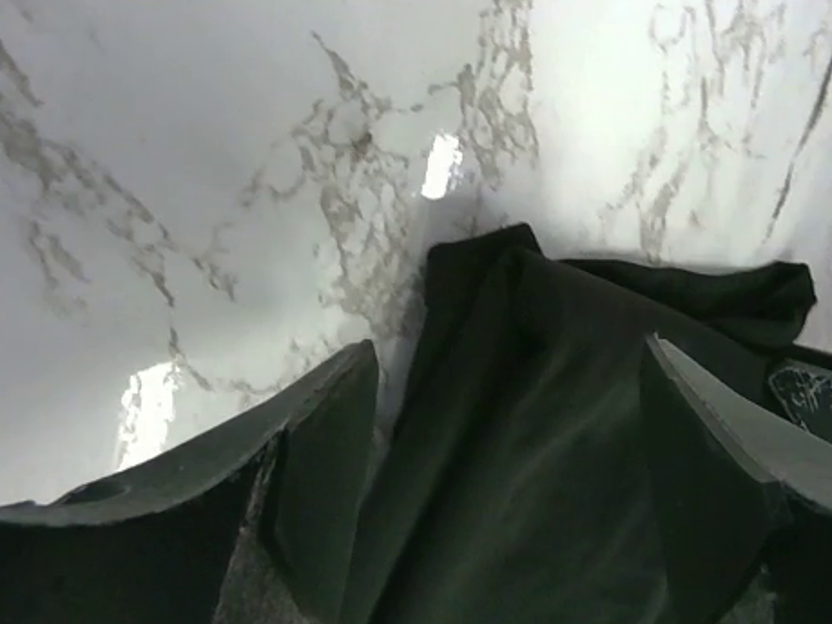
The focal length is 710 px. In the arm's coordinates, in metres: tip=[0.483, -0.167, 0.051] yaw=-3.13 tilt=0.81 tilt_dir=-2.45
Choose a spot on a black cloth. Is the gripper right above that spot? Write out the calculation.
Black cloth: at (508, 579)
Where the gripper would land: (421, 305)
Offset right in the picture ≈ 0.017 m
Offset up in the picture ≈ -0.091 m
Picture right, in the arm's axes = (cos(yaw), sin(yaw)) = (cos(-3.13), sin(-3.13)) = (-1.000, -0.012)
Picture up, in the arm's axes = (-sin(yaw), cos(yaw)) = (0.012, -1.000)
Move = offset right × picture right + offset up × picture up = 0.017 × (-1.000, -0.012) + (-0.091) × (0.012, -1.000) = (-0.018, 0.091) m
Target = tip + move = (0.483, -0.167) + (-0.018, 0.091) = (0.465, -0.076) m
Length of the move = √((-0.018)² + 0.091²) = 0.093 m
Lined up (within 0.02 m)? 0.093 ≥ 0.02, so no
